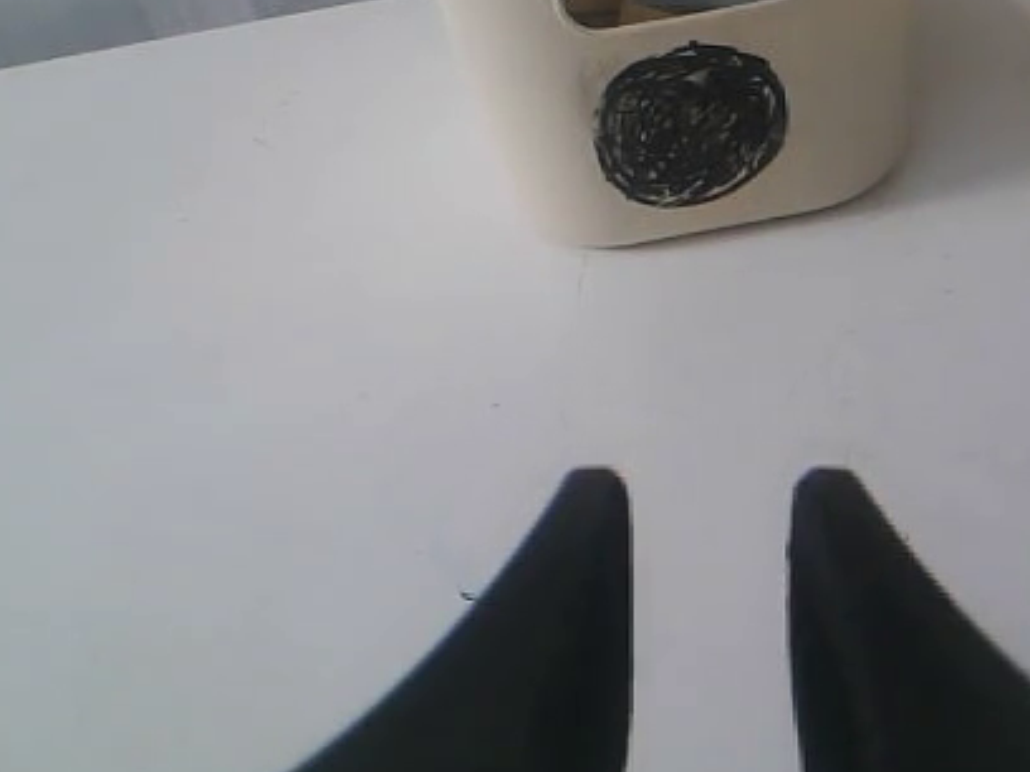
**Pushed sideways the short way to the frame's border, which border does the scribbled circle hit, left or right?**
right

**If the scribbled circle were dragged vertically to the bottom of the photo, would the bottom-right quarter contain it?**
yes

